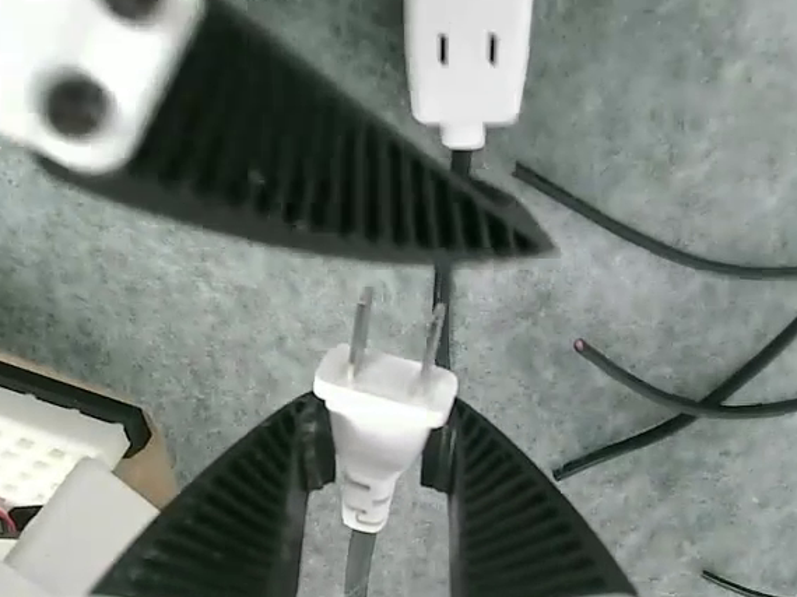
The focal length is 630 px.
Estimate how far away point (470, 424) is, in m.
0.117
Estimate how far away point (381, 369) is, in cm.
11.7
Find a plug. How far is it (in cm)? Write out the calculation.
Position in the image: (386, 399)
Opposite edges: (317, 370), (428, 435)
Size in pixels = sqrt((428 - 317)^2 + (435 - 370)^2) = 129 px
Physical size ≈ 2.4 cm
Depth = focal length * physical size / size in pixels = 630 * 2.4 / 129 = 11.7 cm
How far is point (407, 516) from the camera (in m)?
0.246
